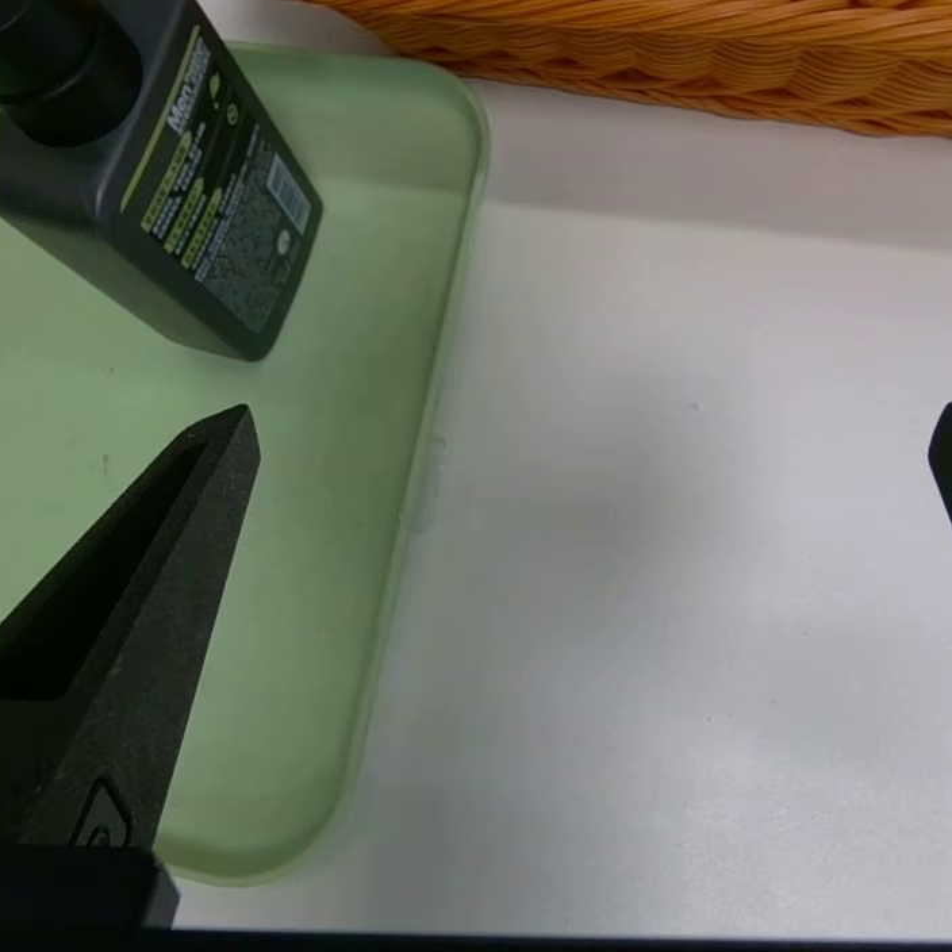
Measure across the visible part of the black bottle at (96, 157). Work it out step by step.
Real size ~ 7.0 cm
Opposite edges: (3, 217), (237, 68)
Apparent size = sqrt((237 - 3)**2 + (217 - 68)**2) = 277 px
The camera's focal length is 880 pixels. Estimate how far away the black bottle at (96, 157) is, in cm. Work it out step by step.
Depth = focal length * real size / apparent size = 880 * 7.0 / 277 = 22.2 cm
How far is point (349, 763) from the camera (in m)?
0.258
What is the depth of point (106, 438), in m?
0.293
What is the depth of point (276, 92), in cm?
31.6
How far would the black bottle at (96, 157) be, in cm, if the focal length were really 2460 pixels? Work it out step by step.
Depth = focal length * real size / apparent size = 2460 * 7.0 / 277 = 62.2 cm
